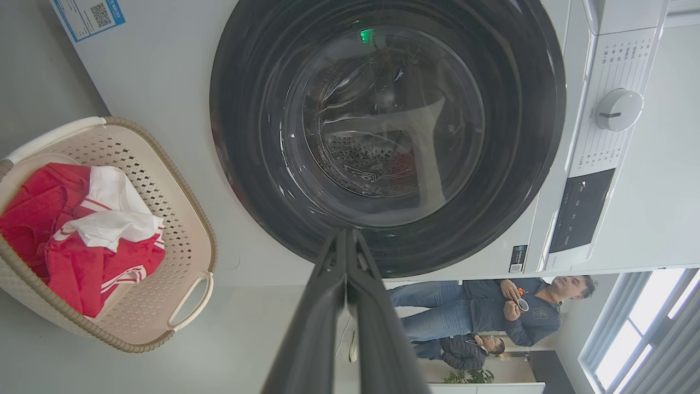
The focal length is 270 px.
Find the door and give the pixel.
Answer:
(382, 137)

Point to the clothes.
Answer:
(82, 230)

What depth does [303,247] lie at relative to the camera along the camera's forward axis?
1.357 ft

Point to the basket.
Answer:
(186, 235)
